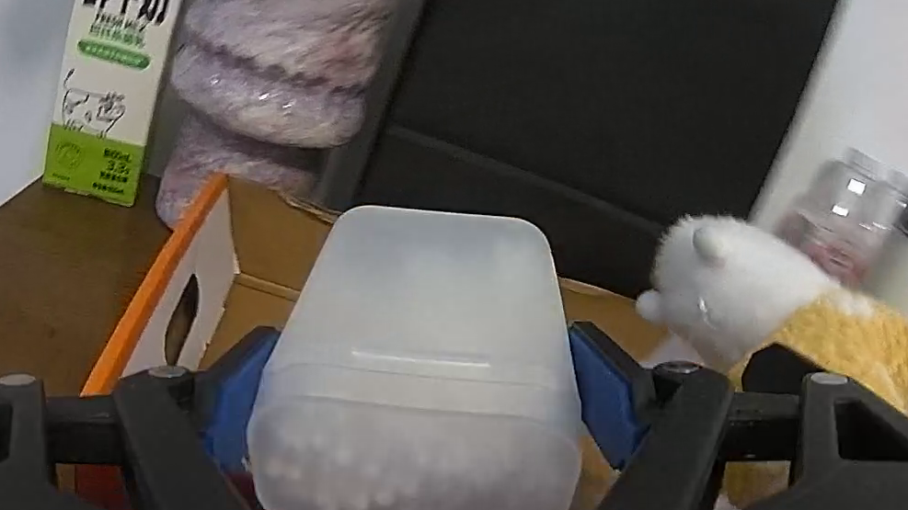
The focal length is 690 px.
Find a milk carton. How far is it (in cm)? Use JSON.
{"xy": [123, 39], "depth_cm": 41.7}
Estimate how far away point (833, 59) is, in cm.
52.0
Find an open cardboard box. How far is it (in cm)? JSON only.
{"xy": [268, 261], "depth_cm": 42.4}
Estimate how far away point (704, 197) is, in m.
0.433
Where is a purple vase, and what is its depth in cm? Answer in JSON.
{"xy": [285, 60], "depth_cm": 39.2}
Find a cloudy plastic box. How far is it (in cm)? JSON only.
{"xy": [419, 370], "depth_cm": 11.9}
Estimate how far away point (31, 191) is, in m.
0.426
